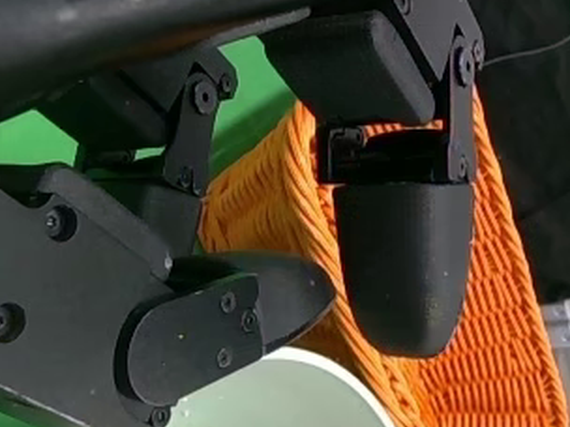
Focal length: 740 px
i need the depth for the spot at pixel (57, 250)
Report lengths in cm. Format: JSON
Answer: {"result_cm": 8.9}
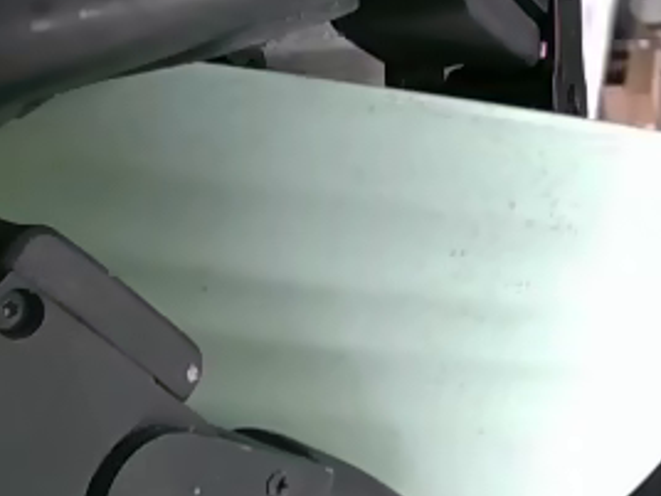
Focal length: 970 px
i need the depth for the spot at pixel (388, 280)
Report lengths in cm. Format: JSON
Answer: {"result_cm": 12.2}
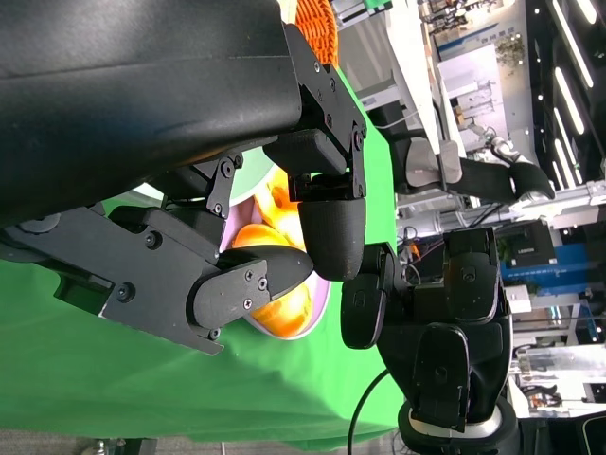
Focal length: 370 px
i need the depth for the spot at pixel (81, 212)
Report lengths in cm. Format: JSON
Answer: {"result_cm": 8.1}
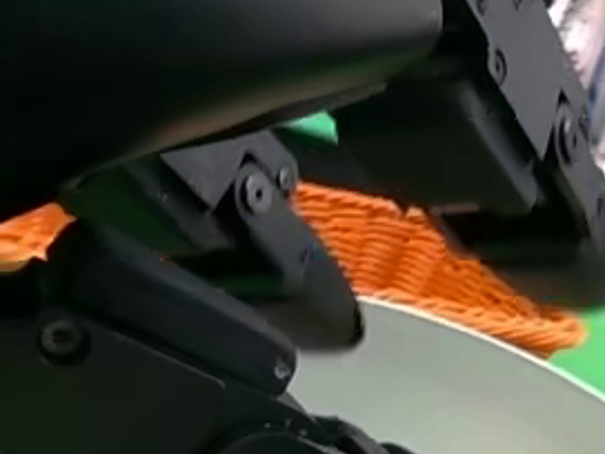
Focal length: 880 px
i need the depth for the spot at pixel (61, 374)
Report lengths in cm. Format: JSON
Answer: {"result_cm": 10.0}
